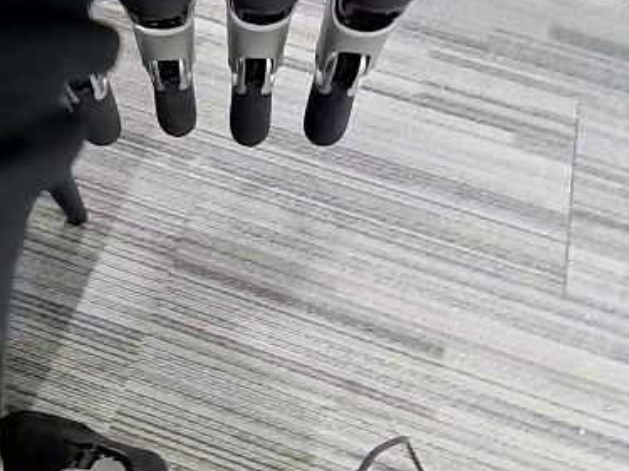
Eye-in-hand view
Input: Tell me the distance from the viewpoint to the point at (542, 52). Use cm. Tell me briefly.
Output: 82.2 centimeters or so.
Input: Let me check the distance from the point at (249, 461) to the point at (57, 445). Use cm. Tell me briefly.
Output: About 19.1 centimeters, straight-line.
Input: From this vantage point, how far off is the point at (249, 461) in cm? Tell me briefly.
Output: Roughly 54.6 centimeters.
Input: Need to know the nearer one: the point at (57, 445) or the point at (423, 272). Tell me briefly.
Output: The point at (57, 445), it seems.
